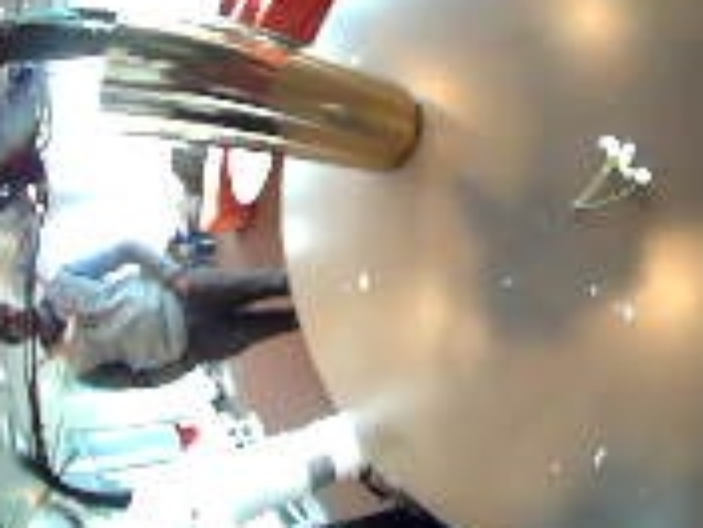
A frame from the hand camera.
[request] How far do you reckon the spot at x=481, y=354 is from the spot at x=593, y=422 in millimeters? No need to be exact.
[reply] 110mm
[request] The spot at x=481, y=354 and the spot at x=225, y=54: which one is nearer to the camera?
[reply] the spot at x=225, y=54
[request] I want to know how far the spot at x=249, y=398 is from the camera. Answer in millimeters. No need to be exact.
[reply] 3704mm
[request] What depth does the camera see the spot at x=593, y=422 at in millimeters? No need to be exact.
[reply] 162mm
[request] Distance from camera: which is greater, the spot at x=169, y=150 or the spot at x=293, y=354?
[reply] the spot at x=169, y=150
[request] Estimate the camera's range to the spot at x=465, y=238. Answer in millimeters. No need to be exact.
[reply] 251mm
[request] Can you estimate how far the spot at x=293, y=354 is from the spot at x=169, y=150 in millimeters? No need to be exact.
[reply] 3737mm
